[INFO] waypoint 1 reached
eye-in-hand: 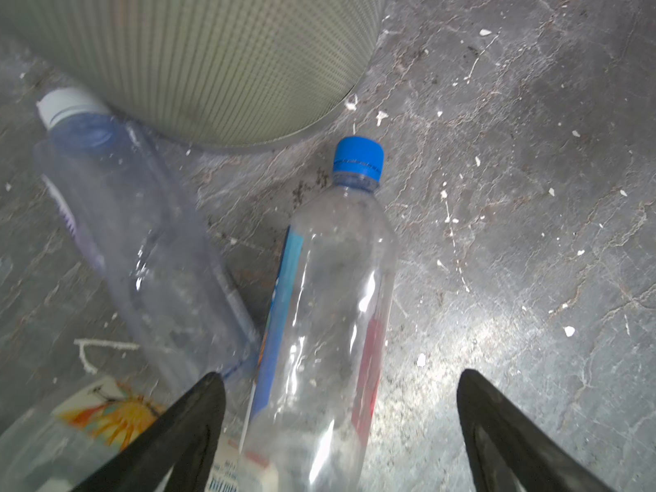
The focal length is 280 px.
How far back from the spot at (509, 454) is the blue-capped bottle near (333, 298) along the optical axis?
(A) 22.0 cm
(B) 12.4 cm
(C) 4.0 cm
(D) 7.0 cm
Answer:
D
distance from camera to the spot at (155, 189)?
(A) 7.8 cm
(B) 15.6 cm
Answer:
B
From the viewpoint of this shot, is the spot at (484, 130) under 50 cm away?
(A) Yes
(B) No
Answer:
A
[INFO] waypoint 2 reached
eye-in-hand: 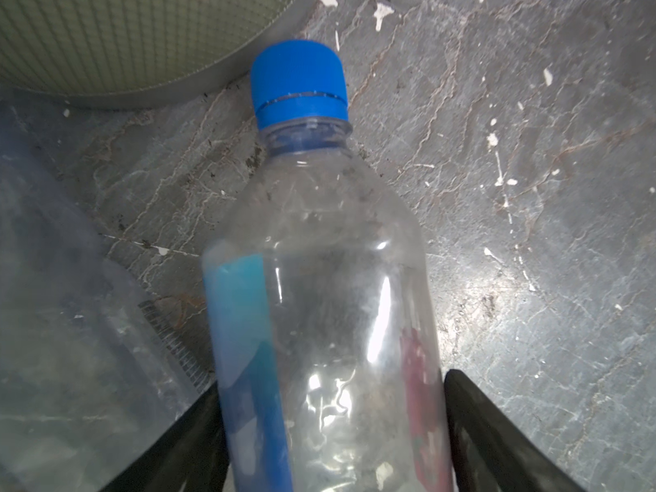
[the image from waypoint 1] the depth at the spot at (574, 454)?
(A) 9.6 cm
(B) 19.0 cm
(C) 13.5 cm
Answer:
B
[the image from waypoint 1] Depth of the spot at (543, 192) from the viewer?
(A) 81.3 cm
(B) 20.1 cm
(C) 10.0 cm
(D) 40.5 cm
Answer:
B
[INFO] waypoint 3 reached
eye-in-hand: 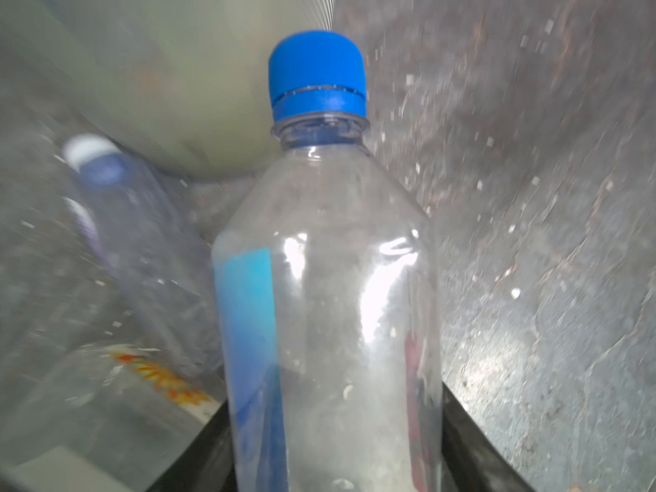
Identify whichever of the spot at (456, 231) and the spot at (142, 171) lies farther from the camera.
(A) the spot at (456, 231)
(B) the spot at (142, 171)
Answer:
A
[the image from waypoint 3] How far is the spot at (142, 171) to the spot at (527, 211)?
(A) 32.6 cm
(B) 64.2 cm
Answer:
A
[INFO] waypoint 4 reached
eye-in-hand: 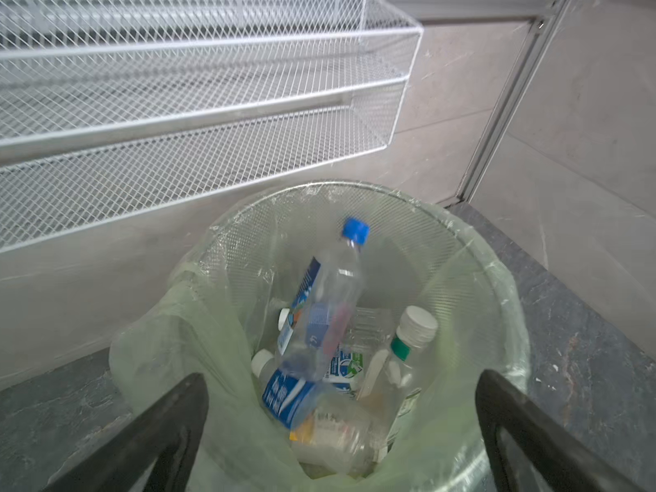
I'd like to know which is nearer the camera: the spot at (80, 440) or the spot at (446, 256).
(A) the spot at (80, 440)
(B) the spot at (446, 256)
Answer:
B
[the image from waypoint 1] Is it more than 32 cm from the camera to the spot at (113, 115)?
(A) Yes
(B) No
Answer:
B
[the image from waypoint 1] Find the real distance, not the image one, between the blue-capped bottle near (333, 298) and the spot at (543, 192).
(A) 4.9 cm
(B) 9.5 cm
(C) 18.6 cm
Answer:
C
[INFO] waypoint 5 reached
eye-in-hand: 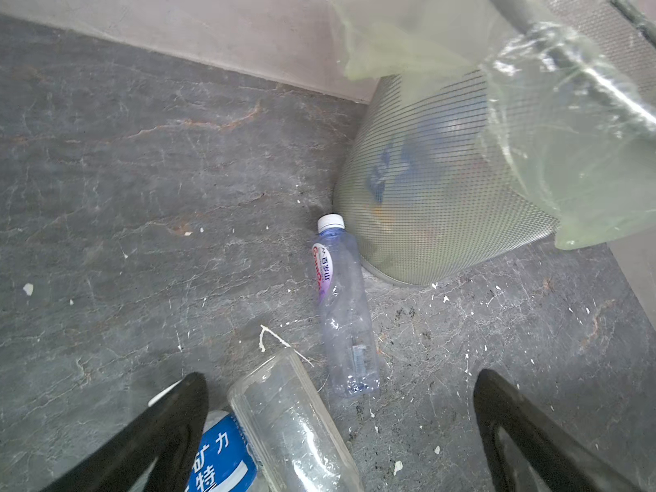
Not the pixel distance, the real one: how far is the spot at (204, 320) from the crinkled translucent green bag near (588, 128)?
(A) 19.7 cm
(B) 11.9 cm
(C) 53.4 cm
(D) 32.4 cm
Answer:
D
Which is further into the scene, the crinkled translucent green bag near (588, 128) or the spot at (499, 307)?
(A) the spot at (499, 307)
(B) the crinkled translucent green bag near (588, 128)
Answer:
A
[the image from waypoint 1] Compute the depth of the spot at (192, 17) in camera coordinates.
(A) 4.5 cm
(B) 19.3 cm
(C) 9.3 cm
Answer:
C
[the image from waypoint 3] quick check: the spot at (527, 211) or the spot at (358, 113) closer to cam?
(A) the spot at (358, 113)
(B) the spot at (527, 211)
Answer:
A
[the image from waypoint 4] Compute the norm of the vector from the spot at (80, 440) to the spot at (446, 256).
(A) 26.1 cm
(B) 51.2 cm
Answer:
B
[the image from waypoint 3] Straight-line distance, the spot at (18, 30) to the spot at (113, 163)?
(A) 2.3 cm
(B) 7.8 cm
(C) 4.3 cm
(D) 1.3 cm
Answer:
B
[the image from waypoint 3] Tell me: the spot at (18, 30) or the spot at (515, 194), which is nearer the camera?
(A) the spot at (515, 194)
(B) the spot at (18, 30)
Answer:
B
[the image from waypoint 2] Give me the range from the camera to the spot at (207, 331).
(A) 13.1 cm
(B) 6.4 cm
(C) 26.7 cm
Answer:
A
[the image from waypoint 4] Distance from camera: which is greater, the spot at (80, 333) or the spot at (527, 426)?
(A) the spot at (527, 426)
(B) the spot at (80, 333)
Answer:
B
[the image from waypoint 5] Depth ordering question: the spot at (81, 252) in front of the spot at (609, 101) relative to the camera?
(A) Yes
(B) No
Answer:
B
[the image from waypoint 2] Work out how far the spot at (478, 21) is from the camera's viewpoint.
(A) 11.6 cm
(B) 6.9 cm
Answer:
A
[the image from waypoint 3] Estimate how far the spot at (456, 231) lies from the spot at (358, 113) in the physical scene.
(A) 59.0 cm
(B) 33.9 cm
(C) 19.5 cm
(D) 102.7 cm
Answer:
C
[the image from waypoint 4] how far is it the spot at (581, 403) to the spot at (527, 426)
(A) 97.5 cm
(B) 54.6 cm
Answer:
B
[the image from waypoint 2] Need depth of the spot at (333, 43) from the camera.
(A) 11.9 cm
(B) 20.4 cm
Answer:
A
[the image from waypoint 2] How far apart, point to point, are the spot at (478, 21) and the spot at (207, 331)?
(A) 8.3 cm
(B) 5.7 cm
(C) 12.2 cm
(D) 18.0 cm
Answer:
D
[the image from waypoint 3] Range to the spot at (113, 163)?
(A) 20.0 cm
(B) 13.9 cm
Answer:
A
